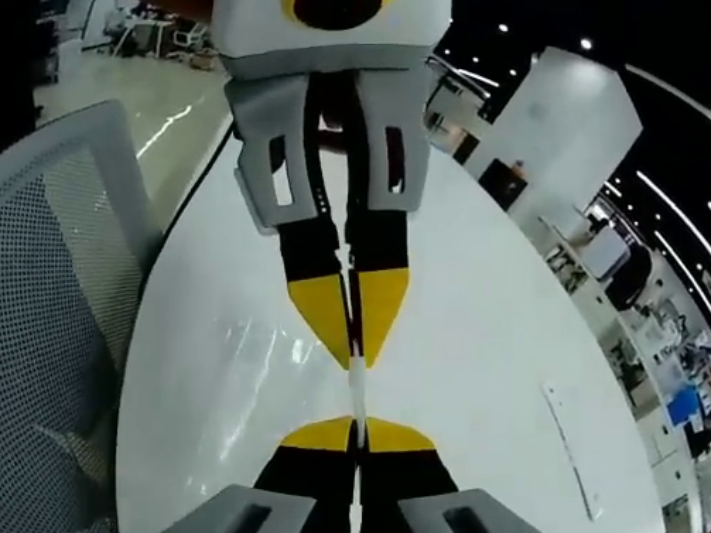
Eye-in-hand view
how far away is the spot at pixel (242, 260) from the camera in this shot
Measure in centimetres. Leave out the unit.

31.9

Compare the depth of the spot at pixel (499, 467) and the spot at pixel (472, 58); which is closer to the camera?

spot at pixel (499, 467)

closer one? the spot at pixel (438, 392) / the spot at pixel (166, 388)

spot at pixel (166, 388)

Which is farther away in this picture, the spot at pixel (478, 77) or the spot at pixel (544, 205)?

spot at pixel (478, 77)

